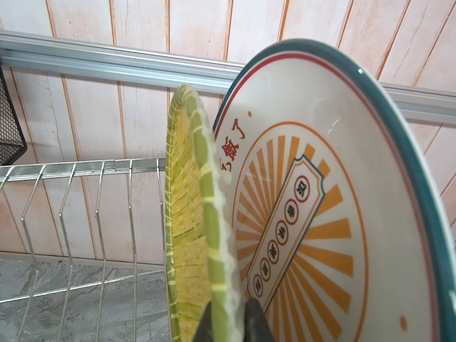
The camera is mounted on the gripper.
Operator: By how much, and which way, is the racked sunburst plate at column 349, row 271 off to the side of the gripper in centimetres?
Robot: Best guess: 4.2 centimetres right.
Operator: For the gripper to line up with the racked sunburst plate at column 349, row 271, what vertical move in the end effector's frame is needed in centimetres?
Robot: Shift 1.2 centimetres up to line up.
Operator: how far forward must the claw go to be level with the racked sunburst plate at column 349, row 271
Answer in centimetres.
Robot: 0.6 centimetres or so.
